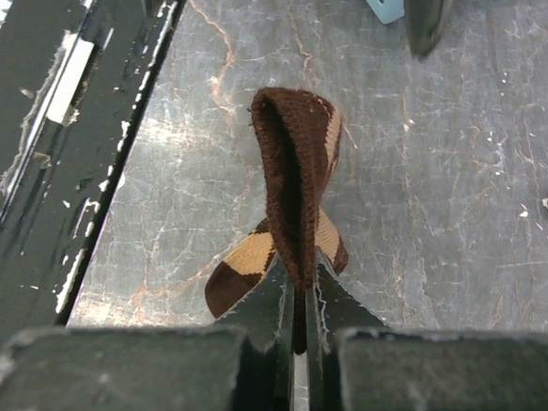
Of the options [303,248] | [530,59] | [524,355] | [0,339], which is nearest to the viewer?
[524,355]

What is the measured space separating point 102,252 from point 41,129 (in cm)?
10.4

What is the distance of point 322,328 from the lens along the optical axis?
76 mm

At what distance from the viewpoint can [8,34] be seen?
1.071 feet

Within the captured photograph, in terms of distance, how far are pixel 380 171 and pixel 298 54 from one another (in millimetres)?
122

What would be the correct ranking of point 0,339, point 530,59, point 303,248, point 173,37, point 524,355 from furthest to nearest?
point 530,59 → point 173,37 → point 0,339 → point 303,248 → point 524,355

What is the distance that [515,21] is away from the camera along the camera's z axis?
371 mm

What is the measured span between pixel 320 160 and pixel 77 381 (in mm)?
82

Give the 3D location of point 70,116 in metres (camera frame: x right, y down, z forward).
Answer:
(-0.155, -0.068, 0.322)

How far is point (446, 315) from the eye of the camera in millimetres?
318

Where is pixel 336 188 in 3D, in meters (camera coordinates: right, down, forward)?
(0.052, -0.014, 0.329)

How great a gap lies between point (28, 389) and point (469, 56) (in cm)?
41.3

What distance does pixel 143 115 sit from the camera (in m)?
0.328

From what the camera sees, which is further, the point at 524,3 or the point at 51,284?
the point at 524,3

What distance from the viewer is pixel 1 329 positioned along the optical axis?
29.3cm

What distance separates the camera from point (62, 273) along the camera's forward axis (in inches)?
11.91

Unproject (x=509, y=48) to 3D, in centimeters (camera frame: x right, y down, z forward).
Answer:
(22.3, -14.8, 36.5)

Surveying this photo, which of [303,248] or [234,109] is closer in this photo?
[303,248]

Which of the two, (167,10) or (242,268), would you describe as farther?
(167,10)

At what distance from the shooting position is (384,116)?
0.344m

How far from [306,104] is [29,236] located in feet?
0.904

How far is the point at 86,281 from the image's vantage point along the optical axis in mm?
303

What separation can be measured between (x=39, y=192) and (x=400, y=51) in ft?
1.034
